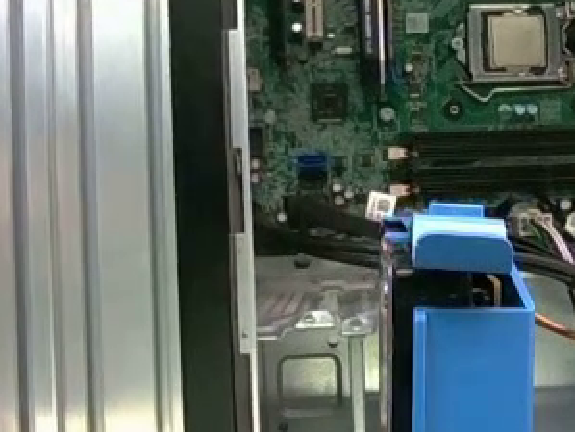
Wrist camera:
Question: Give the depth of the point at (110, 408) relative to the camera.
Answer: 463 mm

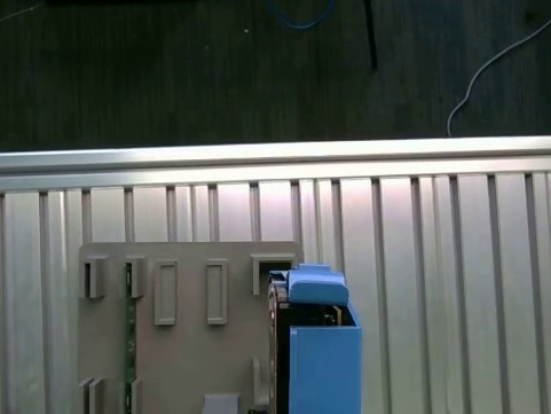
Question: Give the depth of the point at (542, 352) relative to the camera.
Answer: 438 mm

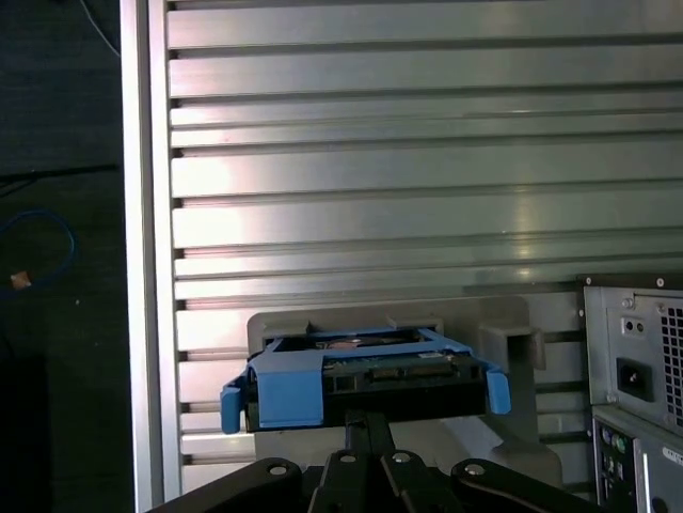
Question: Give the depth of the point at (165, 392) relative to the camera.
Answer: 323 mm

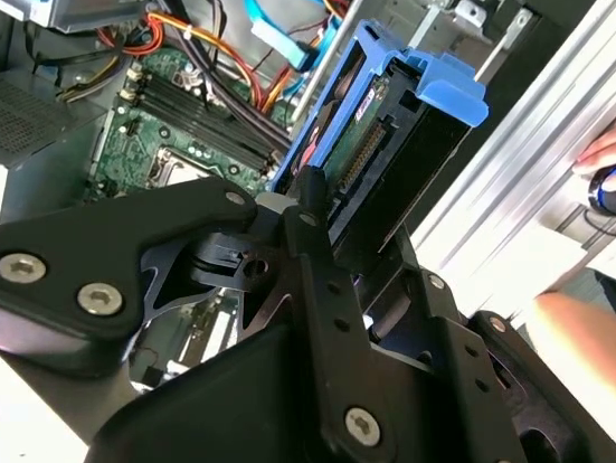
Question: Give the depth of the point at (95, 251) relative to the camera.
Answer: 76 mm

